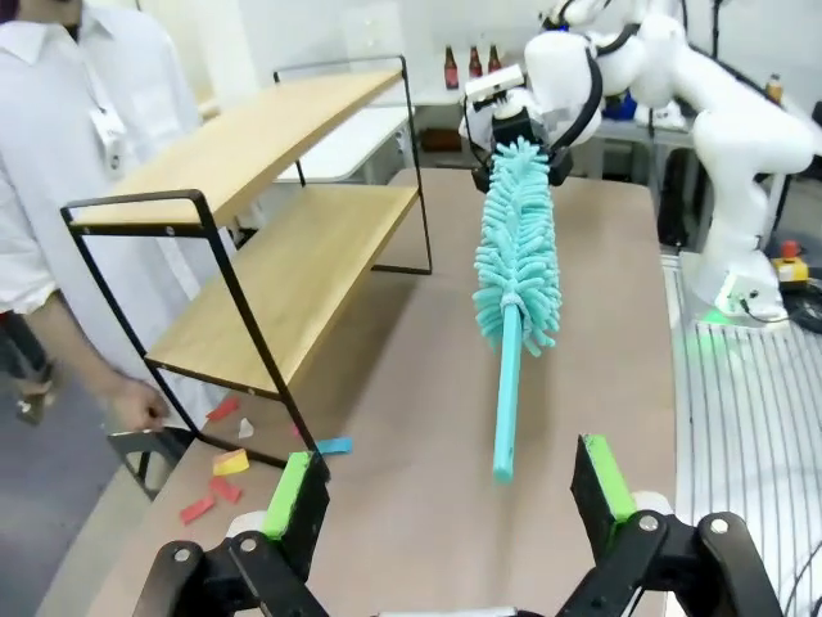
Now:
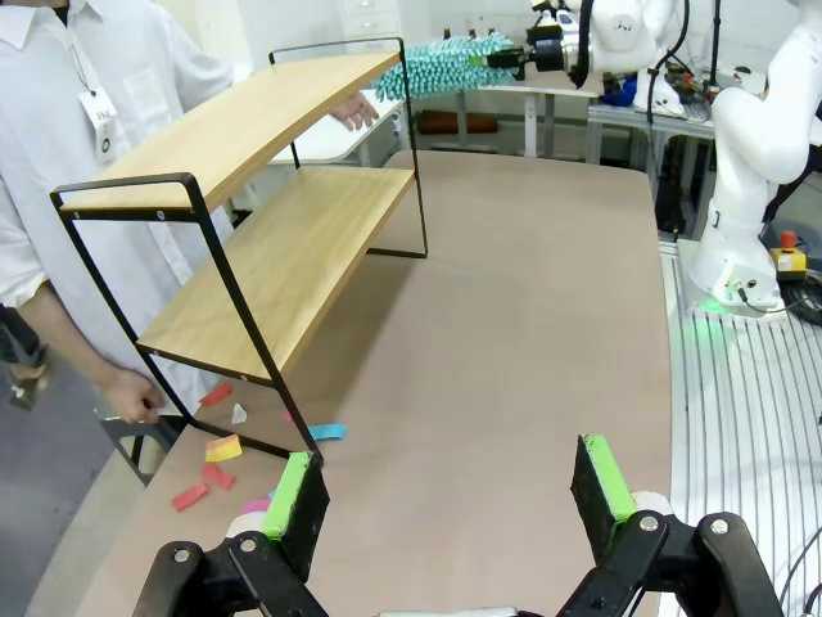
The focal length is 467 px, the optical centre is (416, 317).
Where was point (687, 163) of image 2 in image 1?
[689, 176]
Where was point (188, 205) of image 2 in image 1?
[197, 220]
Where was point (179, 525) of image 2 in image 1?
[186, 537]
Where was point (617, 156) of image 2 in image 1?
[619, 170]
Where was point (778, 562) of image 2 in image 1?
[785, 569]
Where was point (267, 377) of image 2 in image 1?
[274, 390]
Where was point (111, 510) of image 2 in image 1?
[116, 526]
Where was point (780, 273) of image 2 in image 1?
[782, 283]
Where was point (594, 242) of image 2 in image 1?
[596, 256]
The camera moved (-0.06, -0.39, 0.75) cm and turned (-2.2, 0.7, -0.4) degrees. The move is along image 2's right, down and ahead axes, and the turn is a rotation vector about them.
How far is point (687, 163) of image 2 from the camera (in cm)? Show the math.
Match in image 1: (689, 176)
Lens distortion: too large to triangulate
Depth: about 204.1 cm
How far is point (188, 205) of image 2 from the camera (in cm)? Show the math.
Match in image 1: (197, 220)
Lens distortion: too large to triangulate
Depth: about 28.5 cm
